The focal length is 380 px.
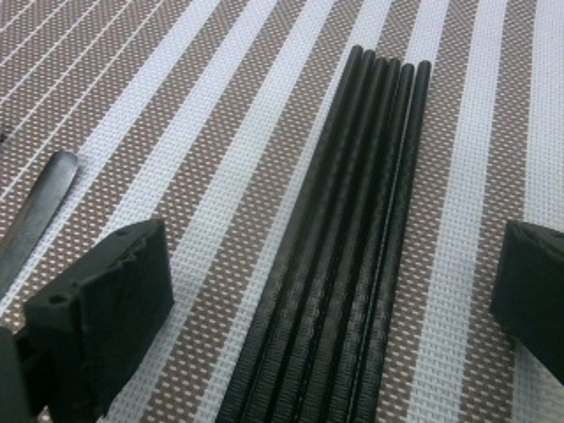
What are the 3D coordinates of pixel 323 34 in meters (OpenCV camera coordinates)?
(0.016, -0.069, 0.149)

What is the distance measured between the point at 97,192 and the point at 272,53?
7.9cm

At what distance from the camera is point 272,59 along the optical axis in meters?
0.14

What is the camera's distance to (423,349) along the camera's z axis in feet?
0.30

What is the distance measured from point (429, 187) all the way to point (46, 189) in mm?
115

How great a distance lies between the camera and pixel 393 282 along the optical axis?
3.89 inches

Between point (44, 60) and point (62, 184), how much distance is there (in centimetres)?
5.8

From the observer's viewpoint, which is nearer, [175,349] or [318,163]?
[175,349]

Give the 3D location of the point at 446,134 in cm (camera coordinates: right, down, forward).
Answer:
(5.5, -2.5, 12.5)

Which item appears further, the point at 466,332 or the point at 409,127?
the point at 409,127

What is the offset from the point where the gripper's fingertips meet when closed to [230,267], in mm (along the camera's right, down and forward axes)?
(-27, 6, -8)

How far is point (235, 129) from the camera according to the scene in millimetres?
126

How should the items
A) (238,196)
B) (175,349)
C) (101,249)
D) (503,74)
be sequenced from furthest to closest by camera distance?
(503,74) > (238,196) > (175,349) > (101,249)

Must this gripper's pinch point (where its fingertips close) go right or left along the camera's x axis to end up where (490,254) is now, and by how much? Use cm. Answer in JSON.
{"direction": "right", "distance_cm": 4.6}

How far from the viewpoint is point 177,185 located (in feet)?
0.38

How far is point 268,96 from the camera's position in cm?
13.3

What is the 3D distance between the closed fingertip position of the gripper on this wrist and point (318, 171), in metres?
0.02

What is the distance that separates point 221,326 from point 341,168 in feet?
0.19

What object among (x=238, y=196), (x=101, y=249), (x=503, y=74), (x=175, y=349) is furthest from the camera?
(x=503, y=74)

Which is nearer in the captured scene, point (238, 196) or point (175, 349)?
point (175, 349)

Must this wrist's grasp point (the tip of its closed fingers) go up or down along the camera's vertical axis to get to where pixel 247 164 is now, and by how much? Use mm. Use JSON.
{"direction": "up", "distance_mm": 23}

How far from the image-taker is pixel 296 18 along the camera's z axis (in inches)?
6.01

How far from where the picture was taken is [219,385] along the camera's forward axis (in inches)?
3.53

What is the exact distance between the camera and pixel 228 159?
121mm

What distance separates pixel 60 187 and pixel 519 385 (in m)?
0.14

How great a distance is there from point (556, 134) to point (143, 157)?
136mm

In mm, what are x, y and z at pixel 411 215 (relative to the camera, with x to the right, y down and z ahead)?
(38, 1, 111)
